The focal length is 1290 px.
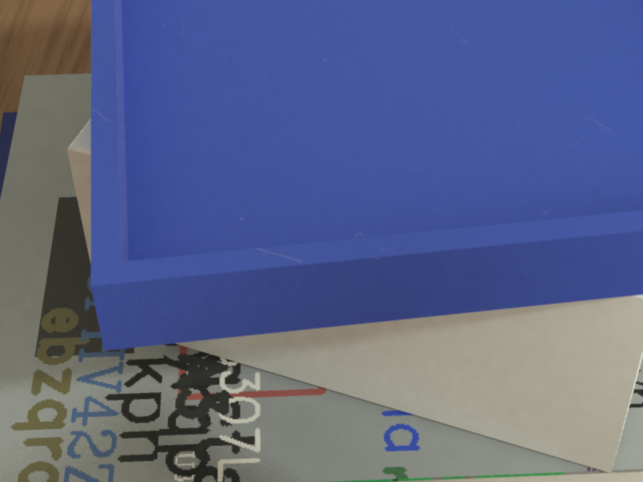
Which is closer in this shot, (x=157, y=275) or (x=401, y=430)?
(x=157, y=275)

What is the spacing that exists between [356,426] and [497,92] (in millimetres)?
79

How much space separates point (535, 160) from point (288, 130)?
0.165 ft

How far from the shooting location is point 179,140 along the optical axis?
26.1 centimetres

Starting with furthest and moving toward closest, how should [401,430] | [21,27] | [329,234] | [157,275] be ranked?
[21,27]
[401,430]
[329,234]
[157,275]

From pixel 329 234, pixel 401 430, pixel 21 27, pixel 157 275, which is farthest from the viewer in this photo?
pixel 21 27

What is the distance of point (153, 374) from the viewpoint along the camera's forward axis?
0.967 ft

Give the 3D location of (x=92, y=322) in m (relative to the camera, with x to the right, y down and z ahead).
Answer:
(-0.054, 0.019, 0.306)

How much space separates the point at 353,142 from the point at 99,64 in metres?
0.05

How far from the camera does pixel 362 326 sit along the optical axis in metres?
0.27

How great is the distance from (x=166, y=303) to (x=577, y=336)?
0.08 m

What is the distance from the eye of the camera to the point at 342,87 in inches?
10.72

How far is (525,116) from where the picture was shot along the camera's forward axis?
0.870ft

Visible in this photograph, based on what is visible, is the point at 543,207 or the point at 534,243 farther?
the point at 543,207

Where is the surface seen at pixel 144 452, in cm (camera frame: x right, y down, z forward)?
(-3.8, 4.6, 28.0)

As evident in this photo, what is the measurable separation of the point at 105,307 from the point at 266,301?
27 millimetres

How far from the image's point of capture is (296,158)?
0.26 m

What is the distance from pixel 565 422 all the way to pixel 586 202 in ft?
0.16

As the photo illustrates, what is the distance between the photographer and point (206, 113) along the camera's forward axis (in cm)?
26.7

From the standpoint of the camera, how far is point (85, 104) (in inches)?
14.29

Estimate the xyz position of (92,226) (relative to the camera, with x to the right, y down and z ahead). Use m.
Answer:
(-0.040, -0.002, 0.225)

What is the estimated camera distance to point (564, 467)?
0.903 feet

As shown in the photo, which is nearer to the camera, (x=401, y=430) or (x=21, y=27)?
(x=401, y=430)
